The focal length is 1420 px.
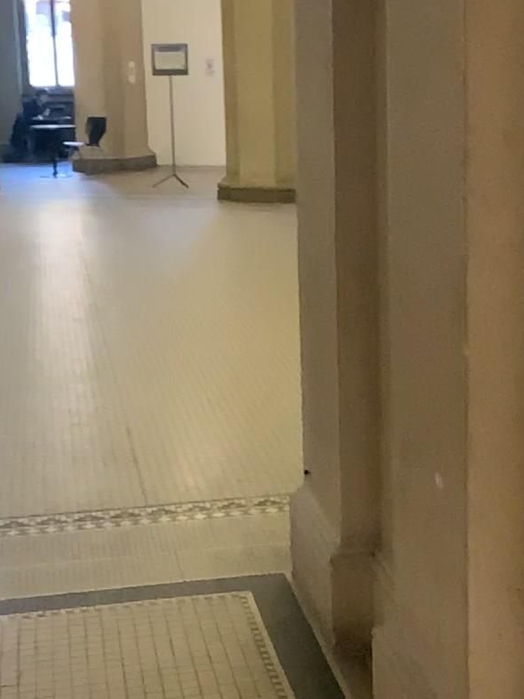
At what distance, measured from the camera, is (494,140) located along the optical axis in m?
2.53

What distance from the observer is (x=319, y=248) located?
3.69m

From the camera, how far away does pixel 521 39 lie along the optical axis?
2.49 metres

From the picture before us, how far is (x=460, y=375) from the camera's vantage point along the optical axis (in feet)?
8.75

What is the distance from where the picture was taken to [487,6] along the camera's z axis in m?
2.50

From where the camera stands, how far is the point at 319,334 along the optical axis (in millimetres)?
3753

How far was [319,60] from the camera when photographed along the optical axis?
11.6ft

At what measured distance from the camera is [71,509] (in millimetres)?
4876

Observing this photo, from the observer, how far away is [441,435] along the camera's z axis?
9.18ft
